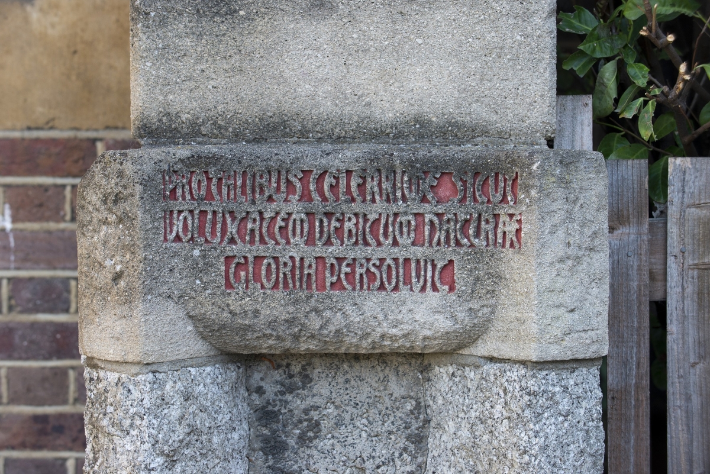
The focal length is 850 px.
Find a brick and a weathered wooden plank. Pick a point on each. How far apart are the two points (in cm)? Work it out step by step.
Brick: pixel (38, 385), depth: about 144.0 cm
Weathered wooden plank: pixel (657, 258), depth: about 124.0 cm
Difference across the image: about 100.0 cm
Depth difference = 144.0 - 124.0 = 20.0 cm
Straight-line distance = sqrt(difference across the image^2 + depth difference^2) = sqrt(100.0^2 + 20.0^2) = 102.0 cm
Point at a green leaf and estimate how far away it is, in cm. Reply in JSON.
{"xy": [604, 91], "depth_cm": 127.1}
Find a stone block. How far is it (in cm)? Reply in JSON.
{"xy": [365, 258], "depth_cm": 109.4}
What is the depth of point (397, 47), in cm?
111.2
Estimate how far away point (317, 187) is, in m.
1.095
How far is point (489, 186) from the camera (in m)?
1.086
